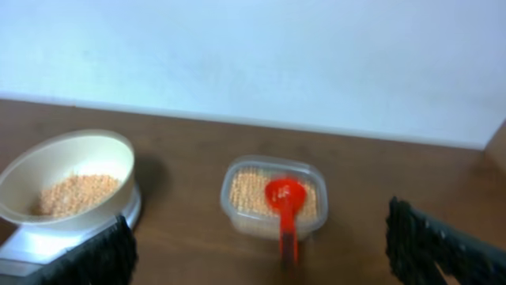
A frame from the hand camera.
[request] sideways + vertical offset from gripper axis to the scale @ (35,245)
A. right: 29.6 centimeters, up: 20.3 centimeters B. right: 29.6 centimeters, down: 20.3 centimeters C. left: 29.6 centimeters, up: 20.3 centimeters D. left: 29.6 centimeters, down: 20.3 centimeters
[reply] D.
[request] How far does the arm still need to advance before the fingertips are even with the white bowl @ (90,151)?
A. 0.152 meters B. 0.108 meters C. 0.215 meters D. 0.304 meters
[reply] D.
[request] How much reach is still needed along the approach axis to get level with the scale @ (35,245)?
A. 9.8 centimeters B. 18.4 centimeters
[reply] B.
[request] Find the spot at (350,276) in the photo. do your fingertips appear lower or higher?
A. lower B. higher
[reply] B.
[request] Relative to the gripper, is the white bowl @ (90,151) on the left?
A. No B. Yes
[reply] B.
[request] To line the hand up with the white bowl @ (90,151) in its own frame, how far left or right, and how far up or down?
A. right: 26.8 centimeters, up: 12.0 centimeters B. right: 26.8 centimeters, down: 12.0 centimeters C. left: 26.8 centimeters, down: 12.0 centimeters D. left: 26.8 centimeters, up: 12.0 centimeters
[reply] C.
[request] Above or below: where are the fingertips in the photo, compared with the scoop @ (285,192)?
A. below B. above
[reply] A.
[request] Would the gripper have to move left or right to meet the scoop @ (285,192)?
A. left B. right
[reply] B.
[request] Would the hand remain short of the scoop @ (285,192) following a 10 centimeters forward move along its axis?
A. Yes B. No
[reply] A.
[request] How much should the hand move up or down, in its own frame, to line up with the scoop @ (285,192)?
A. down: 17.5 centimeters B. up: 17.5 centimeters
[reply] A.
